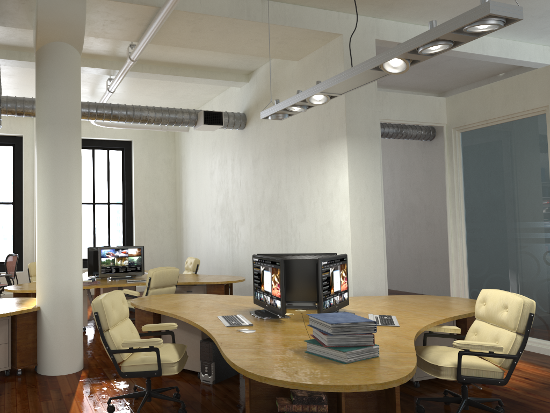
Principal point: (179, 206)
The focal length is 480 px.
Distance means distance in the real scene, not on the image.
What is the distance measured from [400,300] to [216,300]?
2013mm

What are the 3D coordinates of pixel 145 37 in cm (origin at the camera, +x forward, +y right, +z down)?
(613, -44, -217)

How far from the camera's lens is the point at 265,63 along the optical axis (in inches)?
328

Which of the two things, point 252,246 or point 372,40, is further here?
point 252,246

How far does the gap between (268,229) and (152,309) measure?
377 centimetres

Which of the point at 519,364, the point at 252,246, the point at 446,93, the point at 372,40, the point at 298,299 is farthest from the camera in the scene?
the point at 446,93

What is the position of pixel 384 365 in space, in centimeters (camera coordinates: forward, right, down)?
(279, 120, 93)

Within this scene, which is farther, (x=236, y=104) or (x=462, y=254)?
(x=236, y=104)

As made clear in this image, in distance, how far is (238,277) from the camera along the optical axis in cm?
815

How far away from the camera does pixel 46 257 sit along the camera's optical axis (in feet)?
17.3

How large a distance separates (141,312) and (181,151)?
7474 millimetres

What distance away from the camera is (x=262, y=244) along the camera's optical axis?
27.6ft

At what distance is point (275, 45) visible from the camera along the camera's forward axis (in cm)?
673

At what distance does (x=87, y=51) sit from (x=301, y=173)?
3.90 metres

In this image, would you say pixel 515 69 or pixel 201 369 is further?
pixel 515 69

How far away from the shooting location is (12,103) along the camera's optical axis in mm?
7589

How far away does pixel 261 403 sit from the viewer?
3036mm

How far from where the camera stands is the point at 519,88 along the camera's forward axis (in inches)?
234

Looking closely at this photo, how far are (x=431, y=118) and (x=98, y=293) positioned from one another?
6878mm

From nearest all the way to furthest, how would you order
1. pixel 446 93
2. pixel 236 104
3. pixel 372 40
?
pixel 372 40 → pixel 236 104 → pixel 446 93

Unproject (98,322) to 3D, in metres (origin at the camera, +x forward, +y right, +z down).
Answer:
(3.92, -0.67, 0.96)

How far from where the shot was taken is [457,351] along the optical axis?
3.91m

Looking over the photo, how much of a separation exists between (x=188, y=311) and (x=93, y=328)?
3.39 meters
